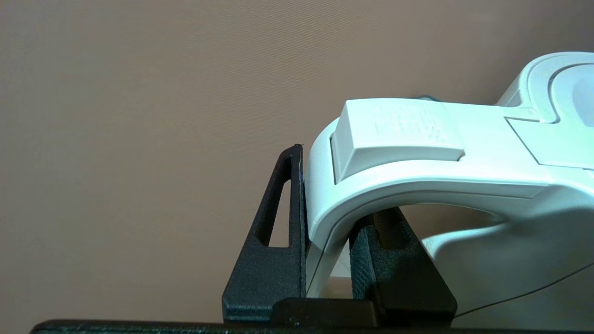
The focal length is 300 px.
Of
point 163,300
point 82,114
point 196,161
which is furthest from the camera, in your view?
point 163,300

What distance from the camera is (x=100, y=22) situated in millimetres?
252

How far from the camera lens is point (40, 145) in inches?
10.96

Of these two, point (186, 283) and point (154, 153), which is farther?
point (186, 283)

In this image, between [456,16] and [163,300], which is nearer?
[456,16]

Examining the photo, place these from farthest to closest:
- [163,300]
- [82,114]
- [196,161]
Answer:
[163,300] → [196,161] → [82,114]

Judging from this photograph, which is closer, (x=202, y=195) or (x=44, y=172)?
(x=44, y=172)

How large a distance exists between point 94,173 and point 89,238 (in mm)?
84

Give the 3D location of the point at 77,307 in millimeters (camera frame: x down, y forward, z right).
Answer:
(170, 375, -275)

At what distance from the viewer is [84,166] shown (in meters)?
0.301

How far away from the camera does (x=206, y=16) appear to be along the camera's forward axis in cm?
27.9

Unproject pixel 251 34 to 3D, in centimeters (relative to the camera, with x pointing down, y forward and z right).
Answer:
(-13.8, 30.1, -4.5)

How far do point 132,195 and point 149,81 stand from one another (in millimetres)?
129

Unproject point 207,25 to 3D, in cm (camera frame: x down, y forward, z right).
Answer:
(-13.8, 28.3, -8.4)

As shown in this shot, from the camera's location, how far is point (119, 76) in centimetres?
27.6

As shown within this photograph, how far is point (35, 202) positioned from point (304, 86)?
0.303 m

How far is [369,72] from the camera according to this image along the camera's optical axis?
37.2 cm

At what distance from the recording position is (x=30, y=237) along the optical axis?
31.5 cm

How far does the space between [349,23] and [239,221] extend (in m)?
0.278

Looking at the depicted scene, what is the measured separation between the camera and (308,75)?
0.345 m

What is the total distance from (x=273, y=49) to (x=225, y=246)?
262mm

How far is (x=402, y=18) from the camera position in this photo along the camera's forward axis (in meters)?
0.354
